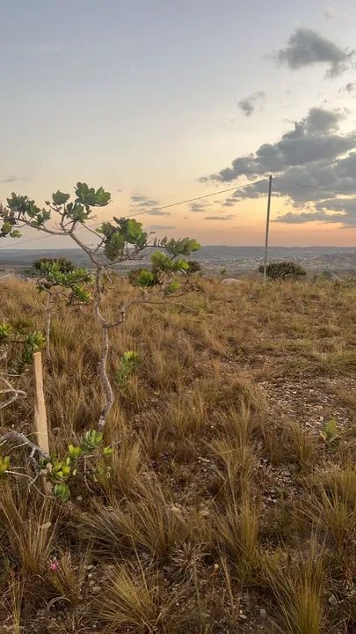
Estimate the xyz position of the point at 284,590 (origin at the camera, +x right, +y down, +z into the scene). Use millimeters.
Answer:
(475, 1219, 1723)

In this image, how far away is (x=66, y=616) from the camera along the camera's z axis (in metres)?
1.73

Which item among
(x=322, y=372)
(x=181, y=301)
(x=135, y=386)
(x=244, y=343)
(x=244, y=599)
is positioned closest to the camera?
(x=244, y=599)

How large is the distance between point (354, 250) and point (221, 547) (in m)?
79.7

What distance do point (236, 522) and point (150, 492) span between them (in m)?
0.57

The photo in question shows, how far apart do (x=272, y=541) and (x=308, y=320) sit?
653cm

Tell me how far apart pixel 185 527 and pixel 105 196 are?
6.25 feet

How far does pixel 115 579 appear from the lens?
1.85 m

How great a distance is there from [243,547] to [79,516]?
3.12ft

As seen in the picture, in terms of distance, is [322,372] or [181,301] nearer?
[322,372]

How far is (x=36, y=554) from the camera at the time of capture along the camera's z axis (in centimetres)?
193

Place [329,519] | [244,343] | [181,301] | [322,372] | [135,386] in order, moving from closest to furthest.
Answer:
[329,519] → [135,386] → [322,372] → [244,343] → [181,301]

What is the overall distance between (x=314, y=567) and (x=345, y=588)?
0.54 feet

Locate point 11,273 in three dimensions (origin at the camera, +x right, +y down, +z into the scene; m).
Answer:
(-5.86, -1.53, 13.59)

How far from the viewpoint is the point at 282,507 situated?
2363mm

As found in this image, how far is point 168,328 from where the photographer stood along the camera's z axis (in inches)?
265

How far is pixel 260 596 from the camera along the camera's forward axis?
5.90ft

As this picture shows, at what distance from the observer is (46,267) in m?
4.55

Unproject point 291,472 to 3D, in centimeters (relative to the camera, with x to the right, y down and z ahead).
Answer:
(82, 113, 280)

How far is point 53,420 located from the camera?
3.42 m

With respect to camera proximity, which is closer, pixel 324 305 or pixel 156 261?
pixel 156 261

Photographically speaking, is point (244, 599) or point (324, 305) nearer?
point (244, 599)

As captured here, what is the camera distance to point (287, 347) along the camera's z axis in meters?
6.05
